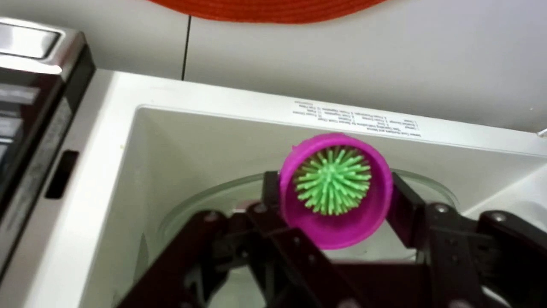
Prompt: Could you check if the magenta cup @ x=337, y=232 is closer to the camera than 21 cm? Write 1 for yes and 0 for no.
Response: 1

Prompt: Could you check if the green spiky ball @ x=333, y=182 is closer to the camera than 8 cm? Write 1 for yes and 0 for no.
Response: 0

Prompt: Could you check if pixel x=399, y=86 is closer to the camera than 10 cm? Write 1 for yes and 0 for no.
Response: 0

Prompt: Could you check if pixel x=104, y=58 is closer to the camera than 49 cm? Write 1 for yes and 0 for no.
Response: 1

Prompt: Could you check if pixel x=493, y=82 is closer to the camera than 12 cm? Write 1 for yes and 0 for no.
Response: 0

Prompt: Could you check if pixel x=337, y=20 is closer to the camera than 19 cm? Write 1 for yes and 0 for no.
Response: 0

